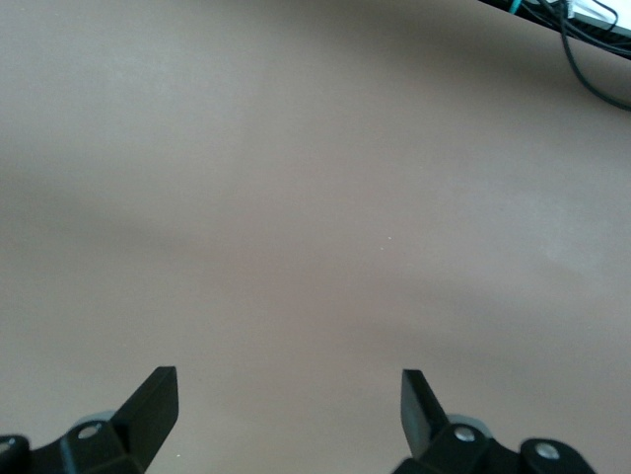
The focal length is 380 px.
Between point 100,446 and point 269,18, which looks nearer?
point 100,446

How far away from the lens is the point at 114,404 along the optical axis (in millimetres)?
605

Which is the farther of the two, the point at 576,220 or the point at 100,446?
the point at 576,220

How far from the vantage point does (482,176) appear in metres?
0.537

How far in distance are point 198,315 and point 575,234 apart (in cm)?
56.7

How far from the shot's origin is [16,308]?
0.581 m

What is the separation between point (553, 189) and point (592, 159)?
64 mm

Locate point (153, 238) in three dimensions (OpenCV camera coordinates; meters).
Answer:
(-0.243, 0.000, 0.561)

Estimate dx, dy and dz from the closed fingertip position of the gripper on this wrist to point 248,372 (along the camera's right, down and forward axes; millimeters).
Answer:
(-96, 148, 427)

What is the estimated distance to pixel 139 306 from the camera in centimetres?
57.8

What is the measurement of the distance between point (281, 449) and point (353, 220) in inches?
15.21

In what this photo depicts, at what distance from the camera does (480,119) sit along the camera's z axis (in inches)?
20.66

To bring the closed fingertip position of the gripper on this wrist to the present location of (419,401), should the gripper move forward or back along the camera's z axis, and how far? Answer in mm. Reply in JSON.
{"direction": "back", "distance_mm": 42}

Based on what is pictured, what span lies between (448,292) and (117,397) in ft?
1.777

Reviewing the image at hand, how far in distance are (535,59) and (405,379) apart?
53.9 cm

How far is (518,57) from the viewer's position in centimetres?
51.0

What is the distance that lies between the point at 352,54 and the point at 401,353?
435 mm

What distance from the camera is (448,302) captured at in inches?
22.32

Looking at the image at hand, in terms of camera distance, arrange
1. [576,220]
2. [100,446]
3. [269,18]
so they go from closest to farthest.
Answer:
[100,446]
[269,18]
[576,220]

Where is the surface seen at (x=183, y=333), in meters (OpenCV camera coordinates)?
(-0.206, 0.145, 0.583)

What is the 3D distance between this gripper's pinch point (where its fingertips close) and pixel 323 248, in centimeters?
39.8

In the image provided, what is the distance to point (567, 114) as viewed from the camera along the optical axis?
0.520 meters

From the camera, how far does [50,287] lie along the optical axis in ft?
1.887

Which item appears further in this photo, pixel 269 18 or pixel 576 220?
pixel 576 220

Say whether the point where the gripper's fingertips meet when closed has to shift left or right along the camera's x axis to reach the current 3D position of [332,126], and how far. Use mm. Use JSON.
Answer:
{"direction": "right", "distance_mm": 31}

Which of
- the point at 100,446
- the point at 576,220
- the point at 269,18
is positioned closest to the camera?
the point at 100,446

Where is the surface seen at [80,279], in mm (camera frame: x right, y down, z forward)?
(-360, 63, 573)
